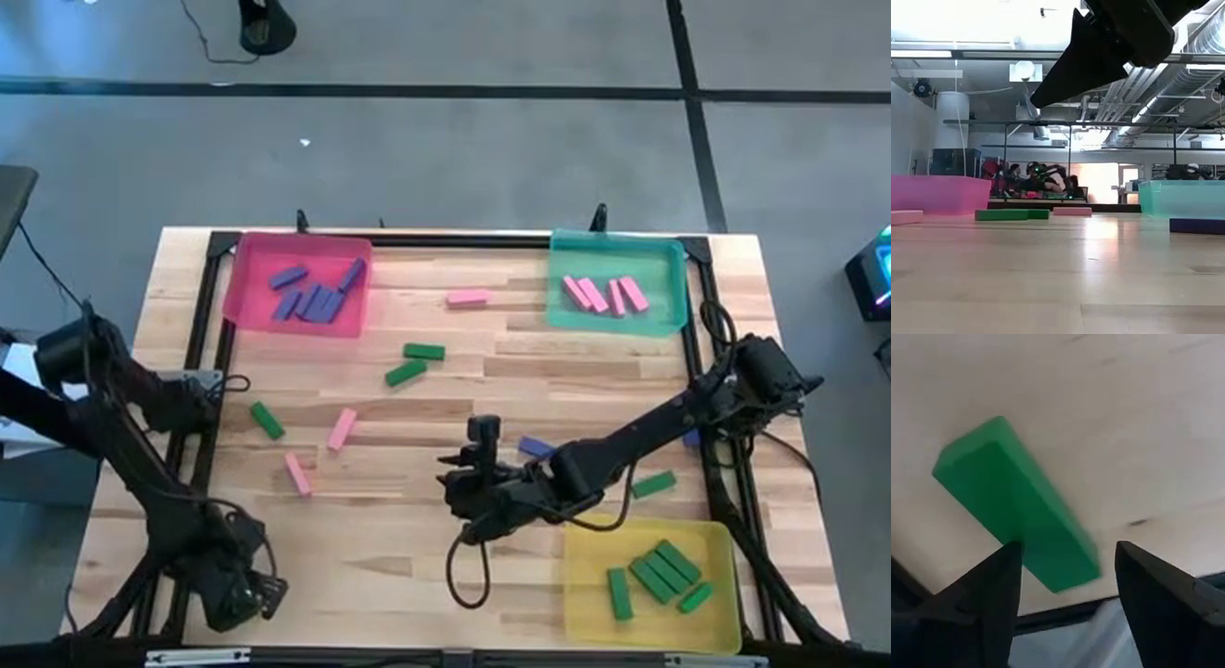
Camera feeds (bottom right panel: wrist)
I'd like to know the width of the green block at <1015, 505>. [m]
From the image, the width of the green block at <1015, 505> is estimated at 0.029 m.
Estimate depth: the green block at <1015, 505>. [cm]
In camera coordinates, the green block at <1015, 505> has a depth of 10.5 cm.
